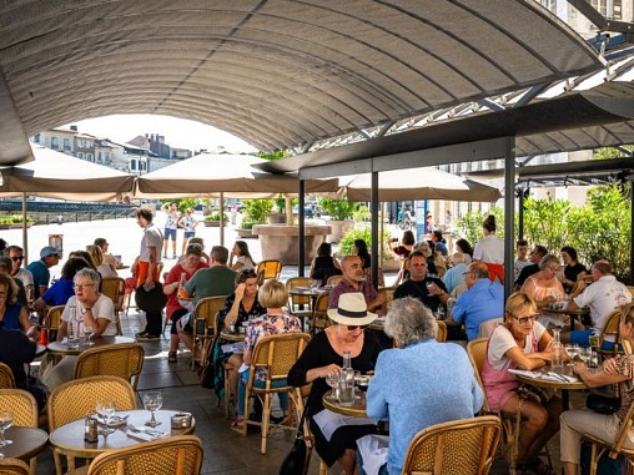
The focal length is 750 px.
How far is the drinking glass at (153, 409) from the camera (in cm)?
440.6
